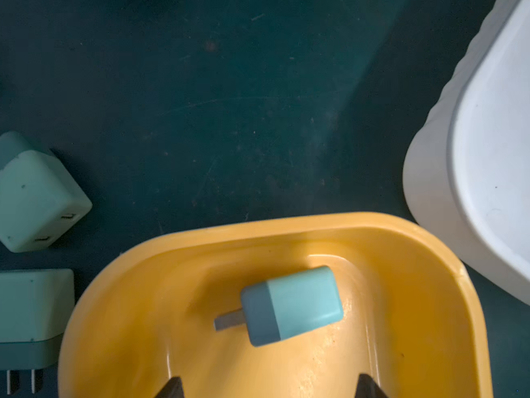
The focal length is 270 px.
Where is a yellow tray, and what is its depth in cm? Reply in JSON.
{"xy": [275, 391], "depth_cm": 16.2}
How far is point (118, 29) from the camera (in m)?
0.160
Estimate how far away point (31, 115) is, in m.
0.158
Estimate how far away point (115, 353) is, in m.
0.122
